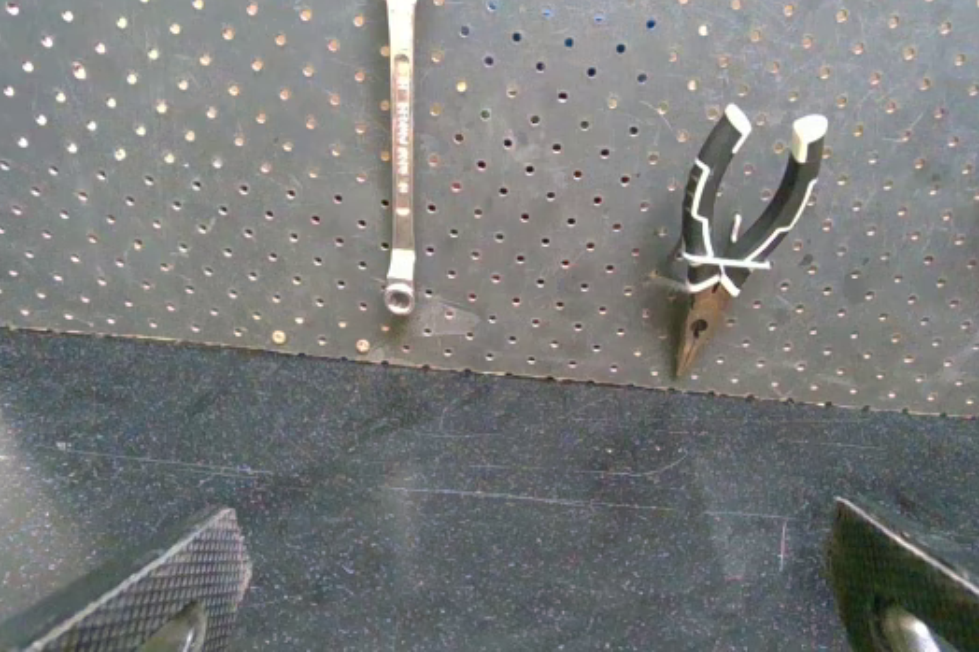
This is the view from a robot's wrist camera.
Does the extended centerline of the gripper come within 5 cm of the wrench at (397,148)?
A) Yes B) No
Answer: B)
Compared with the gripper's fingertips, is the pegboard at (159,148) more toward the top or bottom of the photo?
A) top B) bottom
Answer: A)
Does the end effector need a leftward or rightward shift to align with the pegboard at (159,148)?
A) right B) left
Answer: B)
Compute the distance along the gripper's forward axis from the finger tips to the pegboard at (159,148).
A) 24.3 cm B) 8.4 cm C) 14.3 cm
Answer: A)
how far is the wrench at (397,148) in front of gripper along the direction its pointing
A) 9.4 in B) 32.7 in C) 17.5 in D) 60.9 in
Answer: A)
